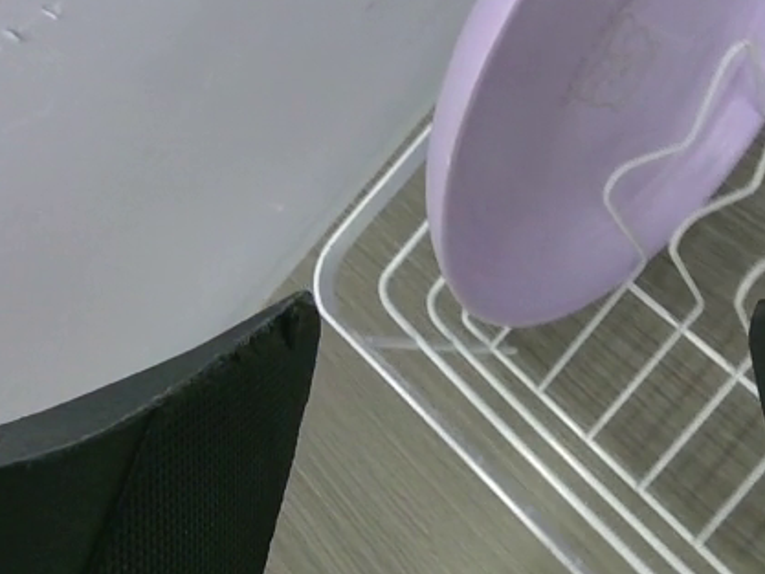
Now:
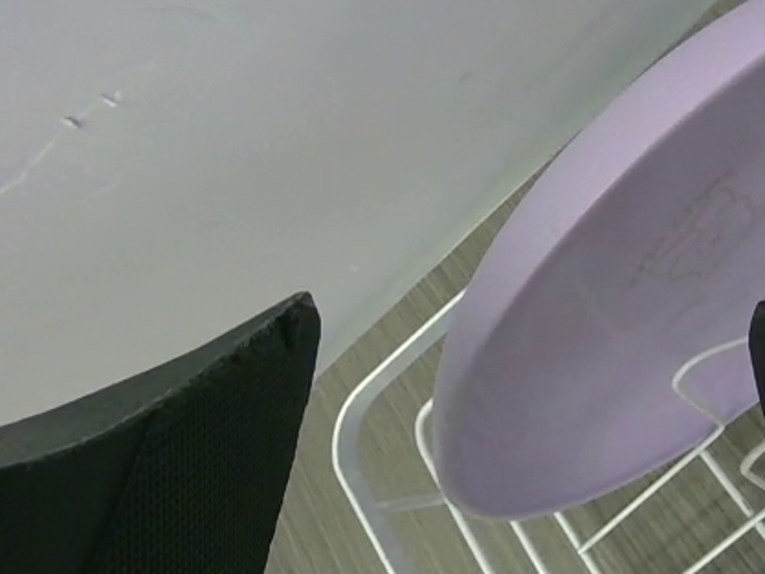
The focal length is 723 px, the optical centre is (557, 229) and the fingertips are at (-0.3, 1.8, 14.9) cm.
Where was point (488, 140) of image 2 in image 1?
[395, 69]
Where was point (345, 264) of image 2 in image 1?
[272, 203]
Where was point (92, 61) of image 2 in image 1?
out of view
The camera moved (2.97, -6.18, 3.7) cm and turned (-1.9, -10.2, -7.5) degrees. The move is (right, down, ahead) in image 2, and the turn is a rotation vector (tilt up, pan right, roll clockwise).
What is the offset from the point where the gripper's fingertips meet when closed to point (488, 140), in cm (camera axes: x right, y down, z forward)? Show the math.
Same point in image 1: (395, 69)
Lens distortion: small
With the camera's turn undone = (395, 69) rotated by (1.9, 10.2, 7.5) degrees = (549, 36)
Disparity in y = 36 - 140 = -104 px
Pixels from centre = 36 - 229 = -193 px
Depth = (focal length × move down - pixels from centre × move ahead) / disparity = (723 × (-6.18) - (-193) × 3.7) / (-104) = (-4468.14 - (-714.1)) / (-104) = -3754.04 / (-104) = 36.1 cm
Right of the camera = (x - centre x) × depth / focal length = (488 - 557) × 36.1 / 723 = -3.4 cm
Down from the camera = (y - centre y) × depth / focal length = (140 - 229) × 36.1 / 723 = -4.4 cm
From the fingertips = (right, down, depth) - fingertips = (-3.4, -4.4, 36.1) - (-0.3, 1.8, 14.9) = (-3.1, -6.2, 21.2) cm
If I closed now, would that point be between the fingertips? no
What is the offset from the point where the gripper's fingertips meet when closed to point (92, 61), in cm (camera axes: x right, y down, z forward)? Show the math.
Same point in image 1: out of view, so can't triangulate
Estimated depth ≈ 22.7 cm
Right of the camera ≈ -14.8 cm
Down from the camera ≈ -5.4 cm
From the fingertips = (right, down, depth) - fingertips = (-14.8, -5.4, 22.7) - (-0.3, 1.8, 14.9) = (-14.5, -7.2, 7.8) cm
If I closed now, would that point be between the fingertips? no
